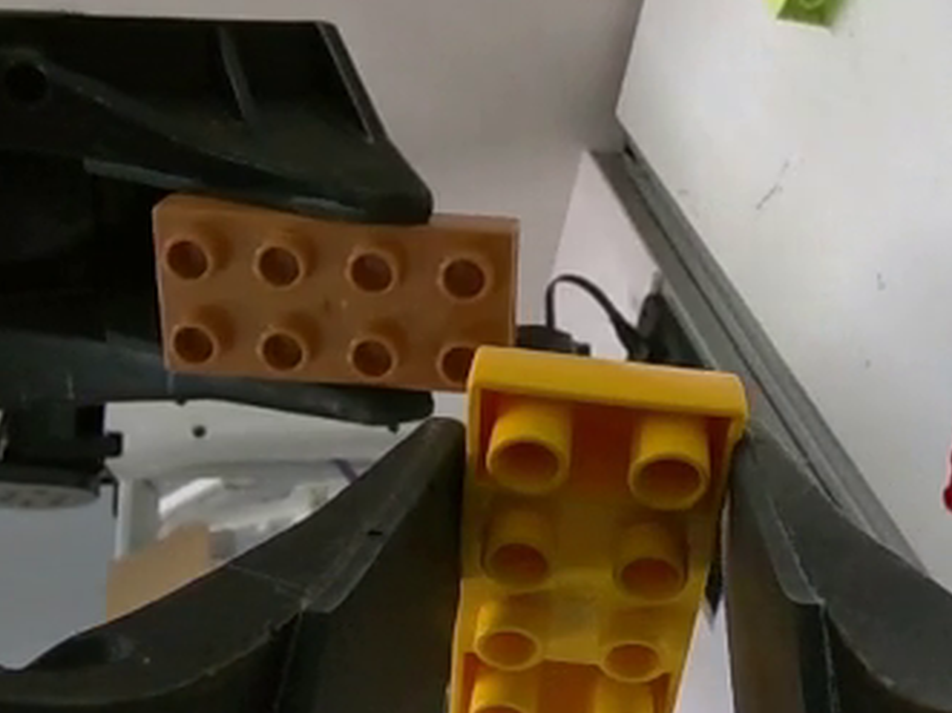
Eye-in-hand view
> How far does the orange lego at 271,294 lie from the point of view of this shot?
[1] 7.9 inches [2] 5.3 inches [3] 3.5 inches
[1] 7.9 inches
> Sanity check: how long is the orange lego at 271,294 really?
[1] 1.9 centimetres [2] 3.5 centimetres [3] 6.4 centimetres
[3] 6.4 centimetres
